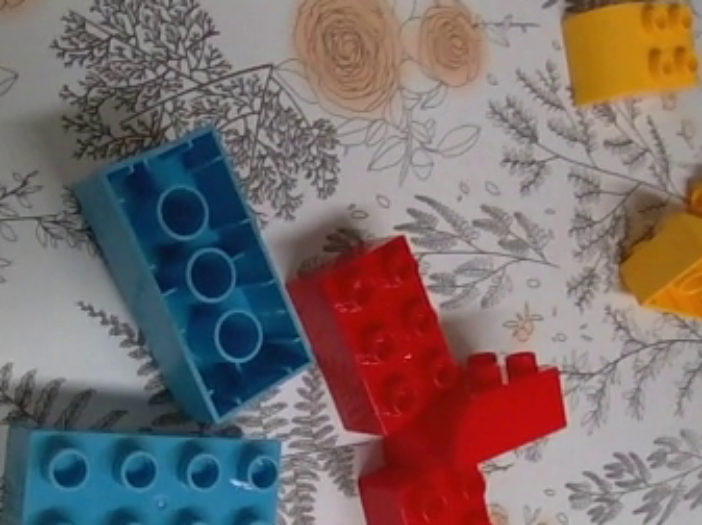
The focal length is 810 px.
Prompt: In the camera image, which one lacks the other on its left side: the red lego at (365, 313) or the blue lego at (167, 211)?
Response: the blue lego

Prompt: If the image were flipped only top to bottom, which side of the red lego at (365, 313) would the blue lego at (167, 211) be on, left or right?
Response: left

